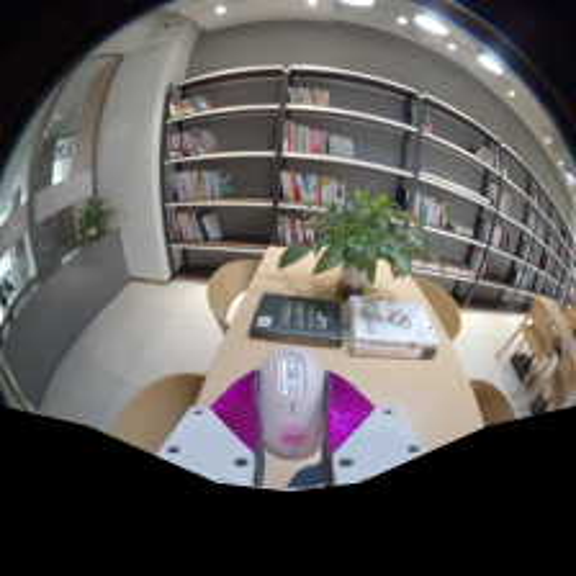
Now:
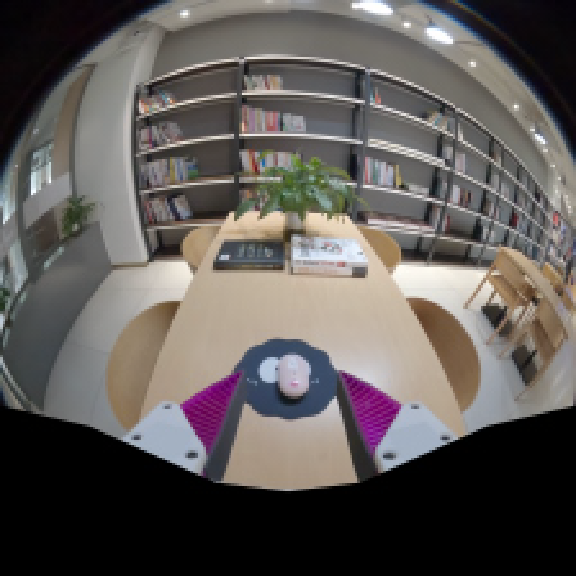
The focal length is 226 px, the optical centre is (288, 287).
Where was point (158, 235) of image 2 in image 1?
[183, 253]
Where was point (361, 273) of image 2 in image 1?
[429, 354]
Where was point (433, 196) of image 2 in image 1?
[476, 238]
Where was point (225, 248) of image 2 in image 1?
[264, 304]
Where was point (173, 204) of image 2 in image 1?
[202, 222]
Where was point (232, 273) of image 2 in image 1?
[274, 345]
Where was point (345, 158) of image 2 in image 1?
[393, 190]
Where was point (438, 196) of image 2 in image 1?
[481, 238]
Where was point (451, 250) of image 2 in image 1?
[485, 294]
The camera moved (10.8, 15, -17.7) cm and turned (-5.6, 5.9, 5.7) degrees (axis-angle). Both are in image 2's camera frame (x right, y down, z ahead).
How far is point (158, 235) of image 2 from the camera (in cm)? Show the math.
Match in image 1: (183, 253)
Lens distortion: too large to triangulate
Estimated depth ≈ 241.1 cm
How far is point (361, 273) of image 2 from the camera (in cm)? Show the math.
Match in image 1: (429, 354)
Lens distortion: too large to triangulate
Estimated depth ≈ 76.6 cm
